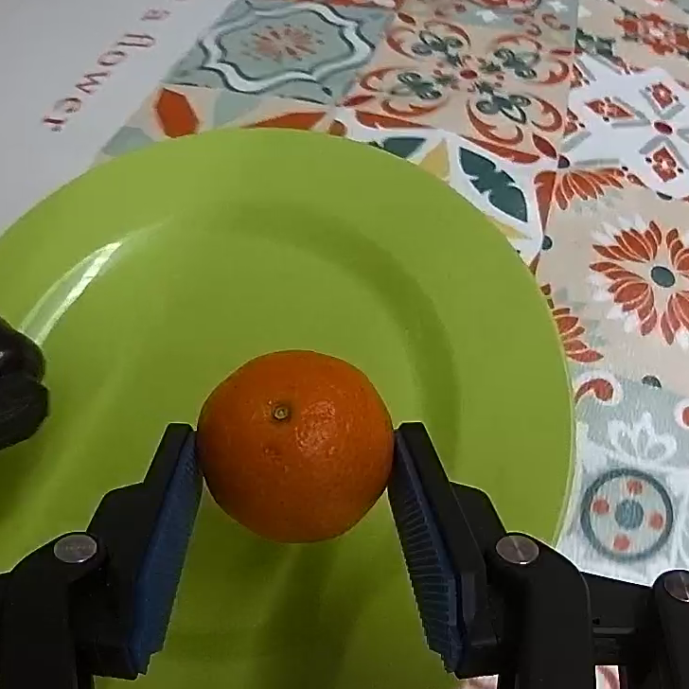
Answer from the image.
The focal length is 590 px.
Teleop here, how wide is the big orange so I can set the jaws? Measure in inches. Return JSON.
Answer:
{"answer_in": 1.5}
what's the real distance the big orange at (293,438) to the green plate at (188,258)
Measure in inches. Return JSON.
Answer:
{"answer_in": 4.7}
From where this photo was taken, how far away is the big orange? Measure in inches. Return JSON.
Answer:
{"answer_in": 4.1}
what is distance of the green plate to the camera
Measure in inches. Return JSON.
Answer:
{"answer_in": 8.3}
